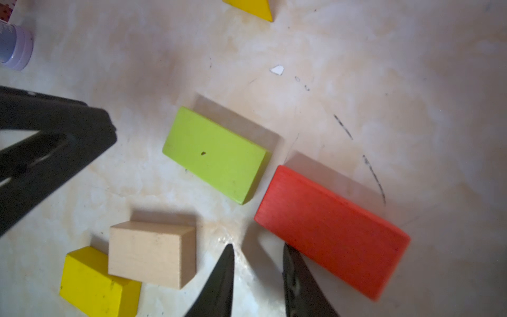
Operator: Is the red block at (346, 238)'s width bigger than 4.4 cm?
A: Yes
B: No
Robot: B: No
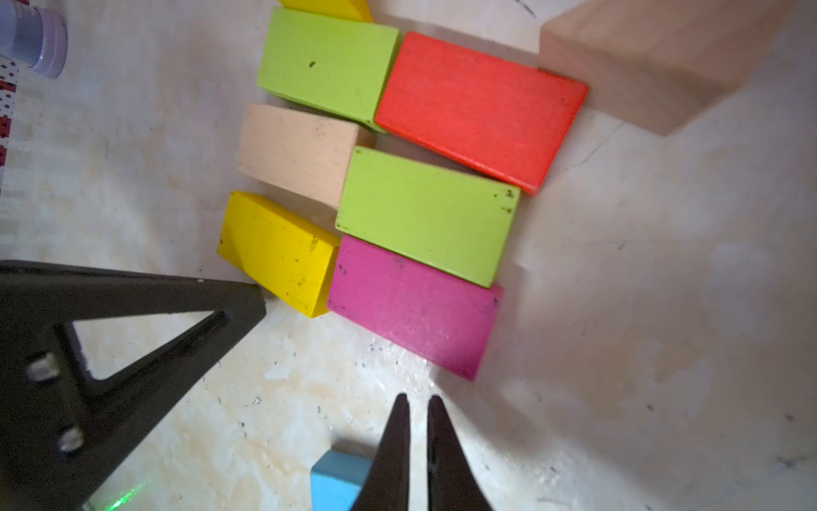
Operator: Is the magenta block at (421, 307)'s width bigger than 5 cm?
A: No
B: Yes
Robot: A: No
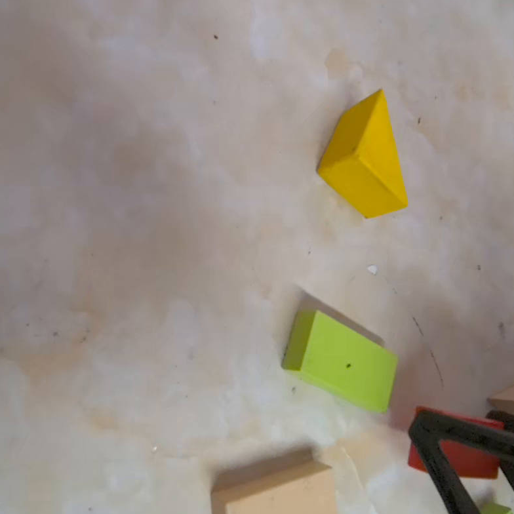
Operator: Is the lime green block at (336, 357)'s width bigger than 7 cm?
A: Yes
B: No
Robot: B: No
